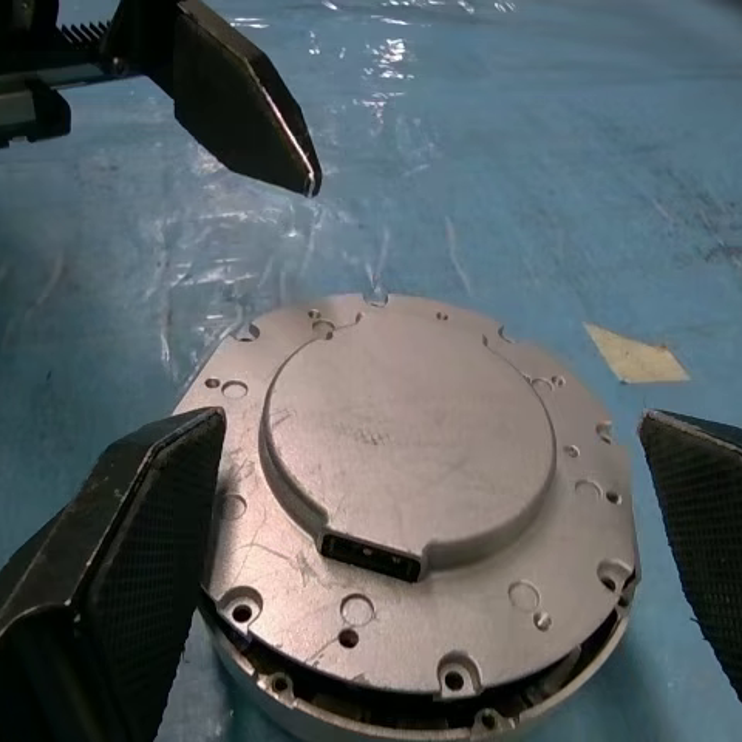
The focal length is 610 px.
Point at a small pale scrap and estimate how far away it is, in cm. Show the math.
Pixel: (637, 362)
Opposite edges: (599, 350), (689, 378)
Apparent span = sqrt((689 - 599)^2 + (378 - 350)^2) = 94 px
True span: about 2.9 cm
Depth = focal length * true span / apparent span = 610 * 2.9 / 94 = 18.8 cm
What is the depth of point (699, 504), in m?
0.086
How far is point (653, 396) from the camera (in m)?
0.190
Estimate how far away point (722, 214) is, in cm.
27.0
